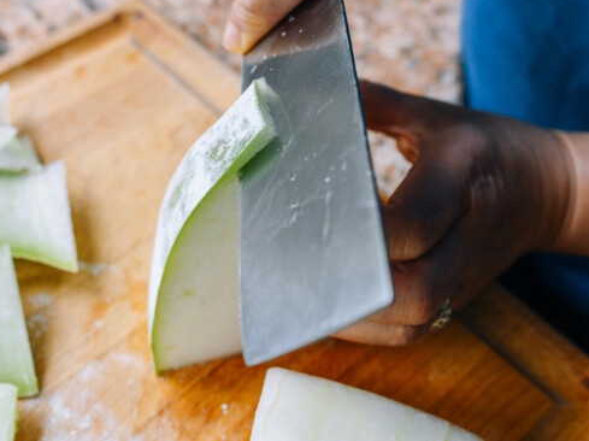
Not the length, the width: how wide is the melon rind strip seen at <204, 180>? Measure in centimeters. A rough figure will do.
4 cm
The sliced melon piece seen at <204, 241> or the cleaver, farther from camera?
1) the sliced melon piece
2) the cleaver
1
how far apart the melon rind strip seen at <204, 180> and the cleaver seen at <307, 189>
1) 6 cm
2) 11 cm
1
